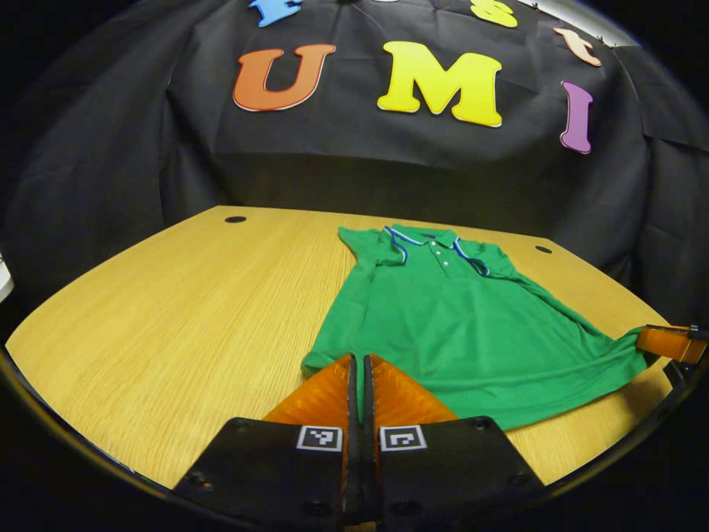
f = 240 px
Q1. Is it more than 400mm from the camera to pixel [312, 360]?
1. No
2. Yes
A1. 1

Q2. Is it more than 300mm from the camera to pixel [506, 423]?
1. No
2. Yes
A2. 1

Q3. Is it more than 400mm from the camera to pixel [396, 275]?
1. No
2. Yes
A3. 1

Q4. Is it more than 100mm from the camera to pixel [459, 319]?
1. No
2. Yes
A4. 2

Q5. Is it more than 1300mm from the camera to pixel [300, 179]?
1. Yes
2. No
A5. 2

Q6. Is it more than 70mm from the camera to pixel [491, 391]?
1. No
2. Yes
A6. 2

